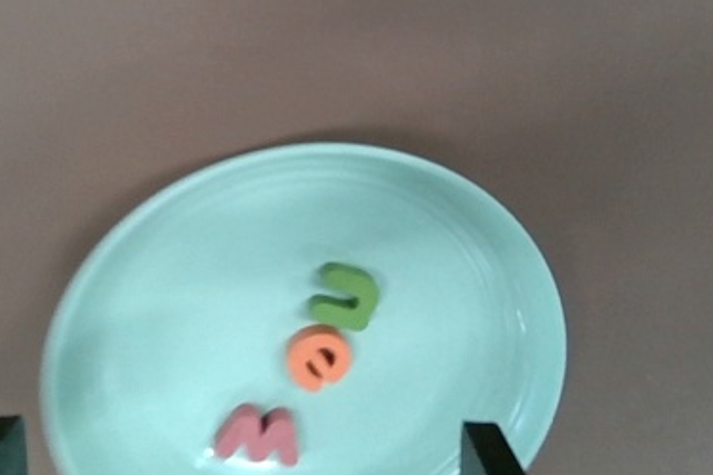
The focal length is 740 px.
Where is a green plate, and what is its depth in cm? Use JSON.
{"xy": [159, 319], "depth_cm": 28.5}
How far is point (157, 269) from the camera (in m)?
0.277
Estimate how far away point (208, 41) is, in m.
0.260
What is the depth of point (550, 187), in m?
0.295
